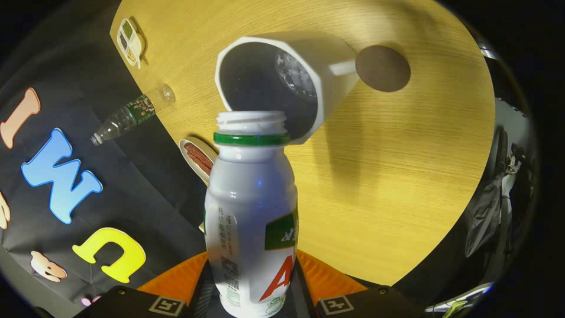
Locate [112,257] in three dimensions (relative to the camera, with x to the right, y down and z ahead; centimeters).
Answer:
(-69.9, 45.7, 46.6)

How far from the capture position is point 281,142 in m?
0.088

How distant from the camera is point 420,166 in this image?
181 millimetres

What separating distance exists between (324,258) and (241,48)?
24.22 inches

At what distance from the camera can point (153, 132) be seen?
2.092 ft

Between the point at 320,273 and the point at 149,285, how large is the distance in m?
0.103

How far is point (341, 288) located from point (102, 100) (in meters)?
0.904

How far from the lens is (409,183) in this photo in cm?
20.4

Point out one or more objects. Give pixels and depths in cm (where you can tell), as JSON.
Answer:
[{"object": "bottle", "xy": [251, 217], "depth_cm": 8.2}, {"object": "cup", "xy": [280, 84]}, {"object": "table", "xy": [403, 194], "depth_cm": 21.8}]

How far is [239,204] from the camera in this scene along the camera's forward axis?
82 millimetres

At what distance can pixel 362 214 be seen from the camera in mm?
291

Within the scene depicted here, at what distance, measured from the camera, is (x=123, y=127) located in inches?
12.92

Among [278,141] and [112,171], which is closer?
[278,141]

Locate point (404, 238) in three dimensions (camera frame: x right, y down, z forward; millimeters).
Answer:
(221, 147, 262)

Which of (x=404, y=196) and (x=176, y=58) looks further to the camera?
(x=176, y=58)

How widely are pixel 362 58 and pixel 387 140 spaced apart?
0.155 meters

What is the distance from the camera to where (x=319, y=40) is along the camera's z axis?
4.35 inches
